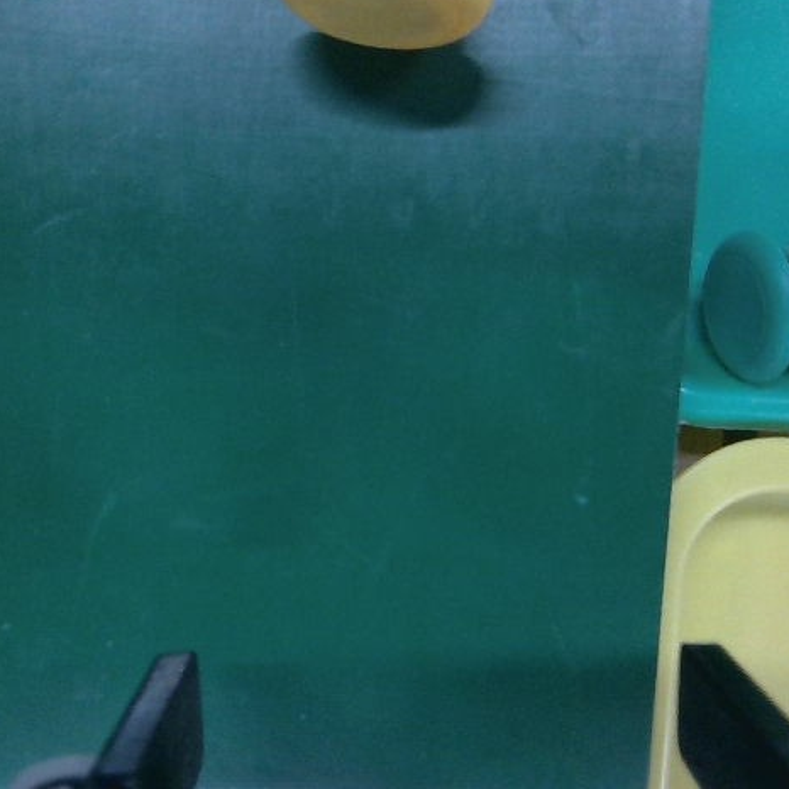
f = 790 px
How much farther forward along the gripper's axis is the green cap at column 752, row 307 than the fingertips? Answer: 5 cm
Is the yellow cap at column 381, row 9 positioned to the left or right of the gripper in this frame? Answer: left
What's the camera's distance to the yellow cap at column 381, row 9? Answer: 13 cm
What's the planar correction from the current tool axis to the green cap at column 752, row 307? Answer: right: 8 cm, then up: 7 cm
